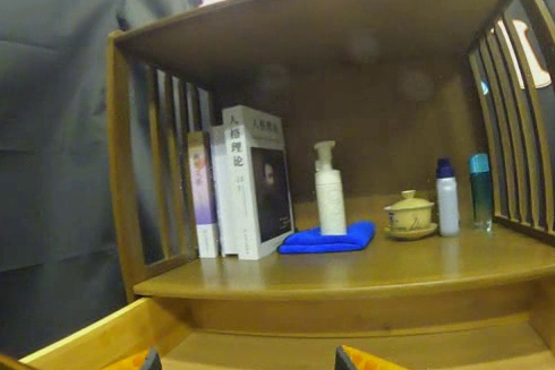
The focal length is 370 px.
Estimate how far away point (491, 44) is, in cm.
43.8
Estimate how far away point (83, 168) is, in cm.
103.7
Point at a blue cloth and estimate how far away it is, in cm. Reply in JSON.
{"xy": [307, 242], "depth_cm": 56.3}
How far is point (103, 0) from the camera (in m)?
1.256
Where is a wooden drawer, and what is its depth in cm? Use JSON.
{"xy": [529, 338], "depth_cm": 31.2}
